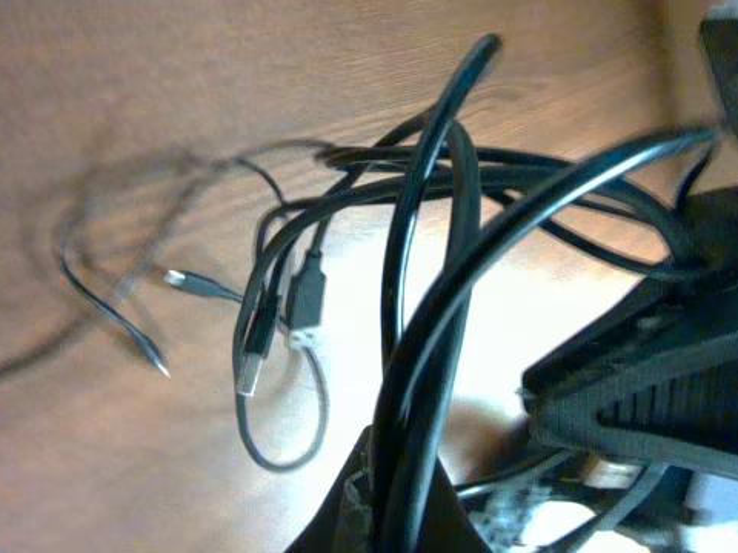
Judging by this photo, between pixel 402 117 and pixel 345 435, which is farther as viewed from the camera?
pixel 402 117

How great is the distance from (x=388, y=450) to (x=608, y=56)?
682 millimetres

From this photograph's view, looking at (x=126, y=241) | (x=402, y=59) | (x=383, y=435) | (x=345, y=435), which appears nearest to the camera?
(x=383, y=435)

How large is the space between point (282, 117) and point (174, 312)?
0.144 meters

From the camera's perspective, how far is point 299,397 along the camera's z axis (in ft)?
1.152

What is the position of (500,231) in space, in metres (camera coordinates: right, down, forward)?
(0.022, -0.008, 0.082)

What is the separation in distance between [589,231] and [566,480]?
0.942 feet

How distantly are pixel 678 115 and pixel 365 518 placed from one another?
887 millimetres

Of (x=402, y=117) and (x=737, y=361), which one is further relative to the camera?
(x=402, y=117)

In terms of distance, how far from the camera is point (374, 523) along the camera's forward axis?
0.202 feet

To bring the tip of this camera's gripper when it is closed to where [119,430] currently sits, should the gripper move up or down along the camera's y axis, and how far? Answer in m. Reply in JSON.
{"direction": "down", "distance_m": 0.051}

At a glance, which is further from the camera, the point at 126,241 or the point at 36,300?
the point at 126,241

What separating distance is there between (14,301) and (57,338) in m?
0.026

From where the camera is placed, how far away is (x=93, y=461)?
276 mm

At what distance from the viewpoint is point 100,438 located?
0.913 ft

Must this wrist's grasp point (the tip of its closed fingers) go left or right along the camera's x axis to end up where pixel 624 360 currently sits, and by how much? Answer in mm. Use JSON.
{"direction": "right", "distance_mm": 59}

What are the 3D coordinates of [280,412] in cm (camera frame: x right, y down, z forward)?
(-5.9, 9.2, 34.2)

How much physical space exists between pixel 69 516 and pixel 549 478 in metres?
0.401

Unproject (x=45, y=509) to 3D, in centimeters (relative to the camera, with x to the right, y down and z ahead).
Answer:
(-16.4, 11.9, 26.4)

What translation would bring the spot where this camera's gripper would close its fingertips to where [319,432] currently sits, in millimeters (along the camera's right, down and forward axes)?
(-41, 78, 266)

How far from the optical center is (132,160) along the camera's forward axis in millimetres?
285

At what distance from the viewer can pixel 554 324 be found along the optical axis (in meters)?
0.542

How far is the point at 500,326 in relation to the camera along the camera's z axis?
48.5cm

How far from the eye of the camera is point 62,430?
10.54 inches

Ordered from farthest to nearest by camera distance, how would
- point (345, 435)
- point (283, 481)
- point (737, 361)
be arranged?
1. point (345, 435)
2. point (283, 481)
3. point (737, 361)

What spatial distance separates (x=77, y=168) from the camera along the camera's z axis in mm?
270

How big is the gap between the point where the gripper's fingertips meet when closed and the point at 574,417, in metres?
0.058
